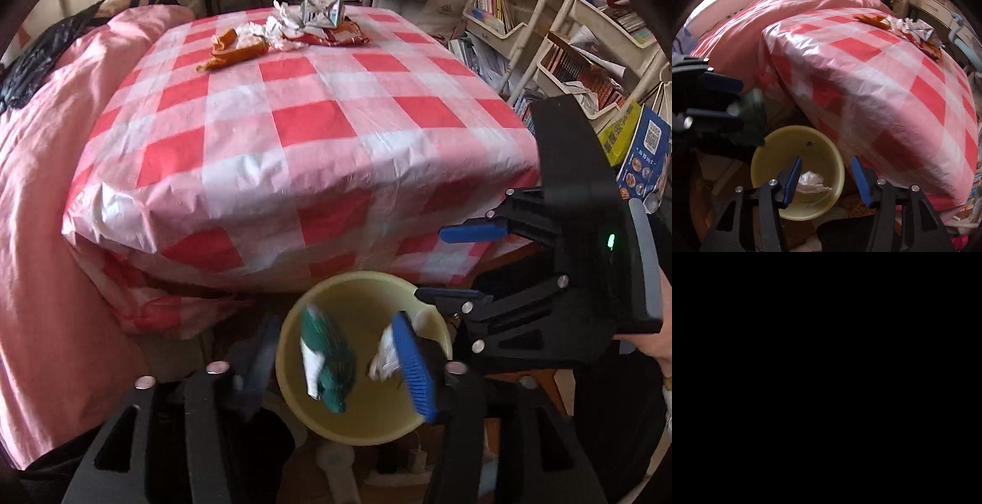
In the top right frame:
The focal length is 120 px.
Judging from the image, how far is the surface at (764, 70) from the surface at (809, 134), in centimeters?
About 18.3 cm
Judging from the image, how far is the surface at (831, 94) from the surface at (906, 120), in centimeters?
About 7.4 cm
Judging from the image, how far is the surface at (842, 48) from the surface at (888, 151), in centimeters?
About 12.0 cm
